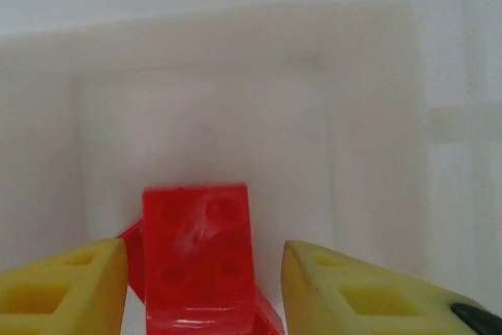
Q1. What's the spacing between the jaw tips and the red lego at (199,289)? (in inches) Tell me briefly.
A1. The red lego at (199,289) is located 0.5 inches from the end effector's fingertips.

